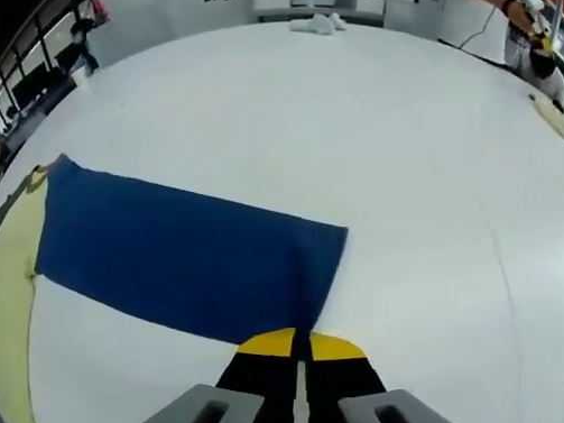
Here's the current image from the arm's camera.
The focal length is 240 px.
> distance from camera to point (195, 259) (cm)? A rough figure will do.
The distance between the lens and point (195, 259) is 14 cm.
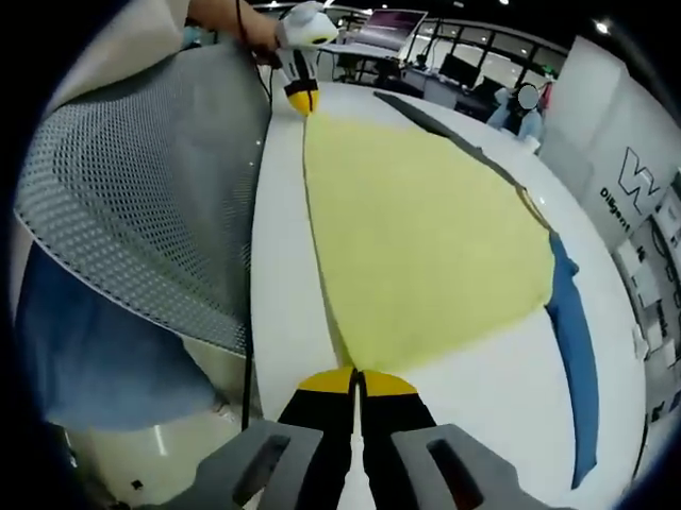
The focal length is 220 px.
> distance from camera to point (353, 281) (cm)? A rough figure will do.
The distance between the lens and point (353, 281) is 16 cm.
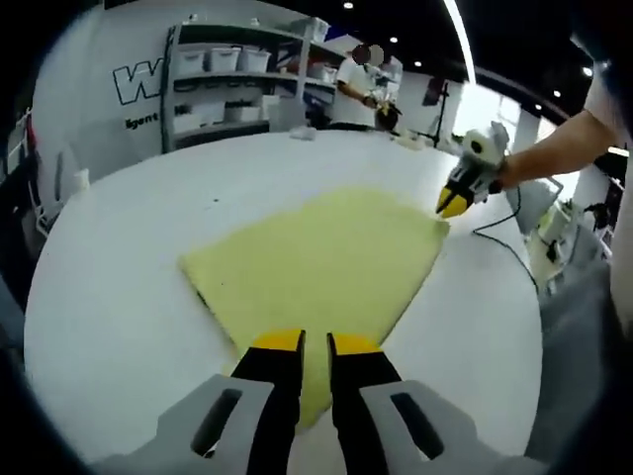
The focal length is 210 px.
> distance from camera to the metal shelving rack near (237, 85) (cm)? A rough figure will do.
The distance between the lens and the metal shelving rack near (237, 85) is 199 cm.
